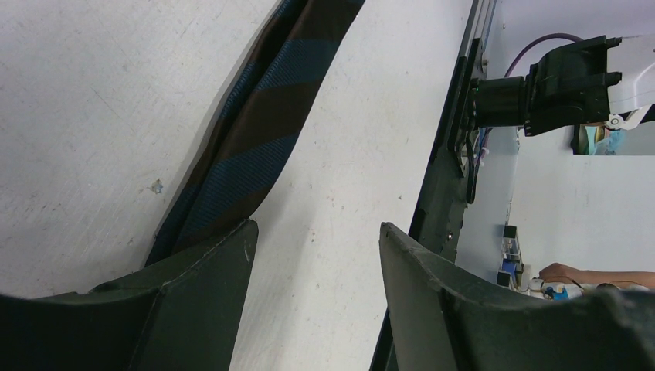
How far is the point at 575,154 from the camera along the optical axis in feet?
7.512

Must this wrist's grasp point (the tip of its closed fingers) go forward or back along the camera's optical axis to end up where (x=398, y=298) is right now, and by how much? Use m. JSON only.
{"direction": "back", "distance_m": 0.043}

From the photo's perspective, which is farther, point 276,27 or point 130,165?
point 276,27

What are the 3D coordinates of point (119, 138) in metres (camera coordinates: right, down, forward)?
(-0.067, -0.016, 0.107)

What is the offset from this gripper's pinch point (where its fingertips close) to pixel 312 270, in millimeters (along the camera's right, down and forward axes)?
(-3, 30, 45)

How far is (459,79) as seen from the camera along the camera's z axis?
414 millimetres

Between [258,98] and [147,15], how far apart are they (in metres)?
0.049

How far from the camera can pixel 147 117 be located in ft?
0.374

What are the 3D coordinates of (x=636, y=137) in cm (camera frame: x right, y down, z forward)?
(203.3, -34.3, 215.7)

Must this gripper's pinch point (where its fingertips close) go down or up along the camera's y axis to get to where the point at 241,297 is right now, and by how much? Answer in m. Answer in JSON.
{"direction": "down", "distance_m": 0.025}

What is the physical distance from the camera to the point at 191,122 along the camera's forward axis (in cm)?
12.8

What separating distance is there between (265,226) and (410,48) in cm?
21.5

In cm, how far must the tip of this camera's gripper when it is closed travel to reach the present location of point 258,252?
3.2

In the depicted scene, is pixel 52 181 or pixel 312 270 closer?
pixel 52 181

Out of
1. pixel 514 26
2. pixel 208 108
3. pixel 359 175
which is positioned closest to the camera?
pixel 208 108

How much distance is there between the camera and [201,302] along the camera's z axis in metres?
0.091

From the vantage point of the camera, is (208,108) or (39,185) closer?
(39,185)

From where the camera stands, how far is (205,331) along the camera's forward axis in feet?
0.308

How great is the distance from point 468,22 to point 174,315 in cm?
49.4

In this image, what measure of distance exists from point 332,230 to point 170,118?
11.9cm

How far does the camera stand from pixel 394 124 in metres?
0.271

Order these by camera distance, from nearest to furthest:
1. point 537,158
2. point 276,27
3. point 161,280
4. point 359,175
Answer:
1. point 161,280
2. point 276,27
3. point 359,175
4. point 537,158

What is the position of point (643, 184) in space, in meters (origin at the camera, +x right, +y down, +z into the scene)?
(1.919, -0.033, 1.996)

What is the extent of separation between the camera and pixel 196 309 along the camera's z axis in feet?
0.286

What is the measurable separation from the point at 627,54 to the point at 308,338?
40.1cm

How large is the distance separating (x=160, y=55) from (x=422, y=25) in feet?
0.869

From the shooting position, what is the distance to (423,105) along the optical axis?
321mm
